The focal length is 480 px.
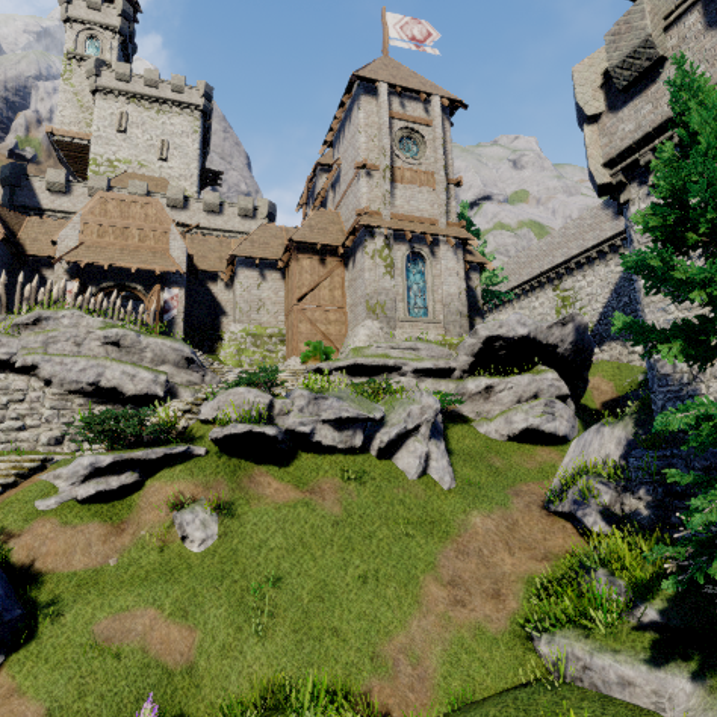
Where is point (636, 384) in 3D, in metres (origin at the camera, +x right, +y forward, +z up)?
(14.91, 25.27, -1.38)

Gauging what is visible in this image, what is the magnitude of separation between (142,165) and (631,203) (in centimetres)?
4814

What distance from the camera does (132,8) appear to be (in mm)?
53547

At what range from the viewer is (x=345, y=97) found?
28040mm

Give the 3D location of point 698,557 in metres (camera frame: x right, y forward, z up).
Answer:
(4.60, 6.40, -2.68)

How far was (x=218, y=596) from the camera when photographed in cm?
1040

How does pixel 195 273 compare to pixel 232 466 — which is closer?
pixel 232 466

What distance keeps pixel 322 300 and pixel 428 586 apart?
60.6 feet

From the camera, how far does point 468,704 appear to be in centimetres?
902

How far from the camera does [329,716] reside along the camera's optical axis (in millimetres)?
8599

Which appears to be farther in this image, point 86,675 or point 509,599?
point 509,599

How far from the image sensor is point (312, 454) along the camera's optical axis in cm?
1512

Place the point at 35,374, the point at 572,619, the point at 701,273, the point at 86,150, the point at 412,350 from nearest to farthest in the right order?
the point at 701,273
the point at 572,619
the point at 35,374
the point at 412,350
the point at 86,150

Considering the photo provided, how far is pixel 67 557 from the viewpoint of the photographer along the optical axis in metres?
10.9

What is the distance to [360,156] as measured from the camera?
87.5 feet

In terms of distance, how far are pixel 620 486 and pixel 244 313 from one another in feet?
72.7

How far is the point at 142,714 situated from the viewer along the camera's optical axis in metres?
8.04

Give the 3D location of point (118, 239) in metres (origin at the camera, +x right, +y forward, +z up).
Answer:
(-13.30, 27.50, 6.68)

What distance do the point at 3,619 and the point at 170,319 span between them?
20189 millimetres

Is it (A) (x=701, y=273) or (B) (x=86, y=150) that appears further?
(B) (x=86, y=150)

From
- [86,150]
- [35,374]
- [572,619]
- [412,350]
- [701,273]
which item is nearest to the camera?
[701,273]

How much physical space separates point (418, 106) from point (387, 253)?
32.5 ft

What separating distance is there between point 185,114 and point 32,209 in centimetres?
1926
